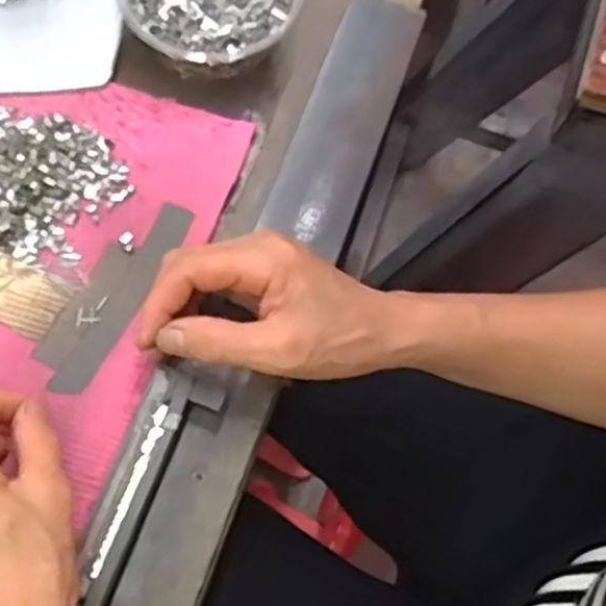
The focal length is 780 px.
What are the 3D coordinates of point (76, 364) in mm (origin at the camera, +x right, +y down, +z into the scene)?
(-120, 33, 400)

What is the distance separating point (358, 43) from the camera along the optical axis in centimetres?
49.2

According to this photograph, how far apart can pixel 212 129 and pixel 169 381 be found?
16.3cm

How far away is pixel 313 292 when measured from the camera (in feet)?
1.20

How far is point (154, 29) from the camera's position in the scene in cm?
44.4

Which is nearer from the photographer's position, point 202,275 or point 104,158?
point 202,275

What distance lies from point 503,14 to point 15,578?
765mm

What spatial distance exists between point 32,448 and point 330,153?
244 millimetres

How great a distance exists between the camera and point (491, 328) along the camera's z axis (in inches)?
15.81

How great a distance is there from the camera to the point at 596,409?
1.424 feet

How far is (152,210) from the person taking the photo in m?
0.43

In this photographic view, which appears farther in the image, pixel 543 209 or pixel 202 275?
pixel 543 209

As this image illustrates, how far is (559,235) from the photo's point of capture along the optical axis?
0.69m

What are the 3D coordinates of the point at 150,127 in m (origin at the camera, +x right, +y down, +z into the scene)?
(-0.092, -0.105, 0.456)

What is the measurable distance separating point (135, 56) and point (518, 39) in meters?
0.56

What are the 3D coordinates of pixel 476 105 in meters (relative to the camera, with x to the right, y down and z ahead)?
(0.212, -0.250, 1.027)

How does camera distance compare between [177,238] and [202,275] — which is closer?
[202,275]

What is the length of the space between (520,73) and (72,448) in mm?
751

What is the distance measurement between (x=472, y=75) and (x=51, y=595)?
81.7 centimetres

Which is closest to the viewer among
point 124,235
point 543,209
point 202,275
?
point 202,275

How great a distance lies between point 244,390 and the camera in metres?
0.41

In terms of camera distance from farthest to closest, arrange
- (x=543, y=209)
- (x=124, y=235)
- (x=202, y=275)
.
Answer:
(x=543, y=209) → (x=124, y=235) → (x=202, y=275)

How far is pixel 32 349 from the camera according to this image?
401mm
